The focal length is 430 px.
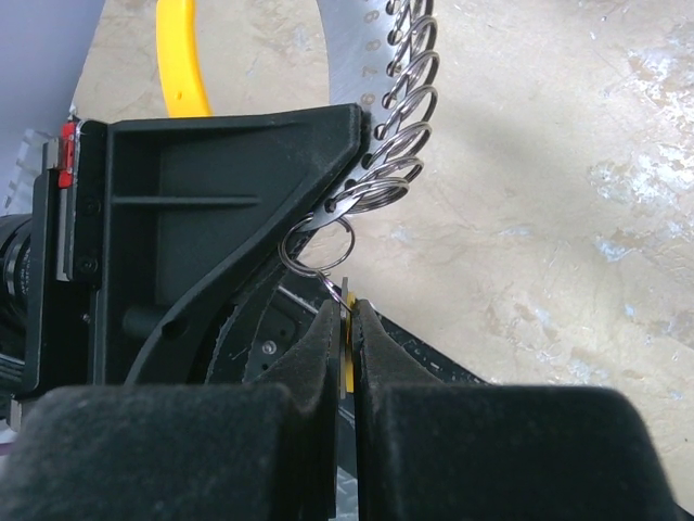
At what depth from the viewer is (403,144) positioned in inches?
4.26

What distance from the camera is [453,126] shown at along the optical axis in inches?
13.75

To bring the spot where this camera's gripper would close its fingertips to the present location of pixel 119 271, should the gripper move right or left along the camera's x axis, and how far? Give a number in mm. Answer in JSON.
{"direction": "left", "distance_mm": 72}

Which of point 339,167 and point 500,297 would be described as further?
point 500,297

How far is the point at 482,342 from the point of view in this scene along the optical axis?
357mm

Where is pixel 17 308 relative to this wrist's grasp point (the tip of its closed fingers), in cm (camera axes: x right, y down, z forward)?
(-13.1, 0.1, 1.5)

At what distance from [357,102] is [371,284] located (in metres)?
0.278

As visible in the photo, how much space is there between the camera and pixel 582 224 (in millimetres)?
325

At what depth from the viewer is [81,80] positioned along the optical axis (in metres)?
0.470

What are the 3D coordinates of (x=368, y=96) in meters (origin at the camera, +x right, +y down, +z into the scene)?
(0.004, -0.044, 0.110)

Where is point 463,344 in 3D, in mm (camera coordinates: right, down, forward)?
(93, 67, 361)

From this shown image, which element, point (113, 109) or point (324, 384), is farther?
point (113, 109)

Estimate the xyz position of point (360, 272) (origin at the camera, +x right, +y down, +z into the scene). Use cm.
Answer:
(0.6, 0.6, 38.5)

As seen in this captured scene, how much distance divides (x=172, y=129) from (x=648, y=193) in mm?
327

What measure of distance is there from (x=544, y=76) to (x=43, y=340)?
0.354m

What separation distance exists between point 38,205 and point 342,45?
10.5 centimetres

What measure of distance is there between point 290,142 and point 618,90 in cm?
30.4

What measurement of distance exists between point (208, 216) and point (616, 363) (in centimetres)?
32.8

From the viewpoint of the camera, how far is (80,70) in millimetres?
493

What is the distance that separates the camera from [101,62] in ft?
1.509

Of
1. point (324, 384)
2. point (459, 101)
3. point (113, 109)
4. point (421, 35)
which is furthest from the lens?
point (113, 109)

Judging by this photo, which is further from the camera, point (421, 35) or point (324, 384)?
point (421, 35)

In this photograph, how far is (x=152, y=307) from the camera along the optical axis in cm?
13.4

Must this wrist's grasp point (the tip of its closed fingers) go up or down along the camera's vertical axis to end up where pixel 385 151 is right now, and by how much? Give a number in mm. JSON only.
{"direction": "up", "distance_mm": 45}

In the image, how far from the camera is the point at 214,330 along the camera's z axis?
145mm

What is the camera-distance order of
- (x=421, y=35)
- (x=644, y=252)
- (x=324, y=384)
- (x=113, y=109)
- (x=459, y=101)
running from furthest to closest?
(x=113, y=109)
(x=459, y=101)
(x=644, y=252)
(x=421, y=35)
(x=324, y=384)

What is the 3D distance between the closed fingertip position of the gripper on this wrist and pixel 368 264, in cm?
23.4
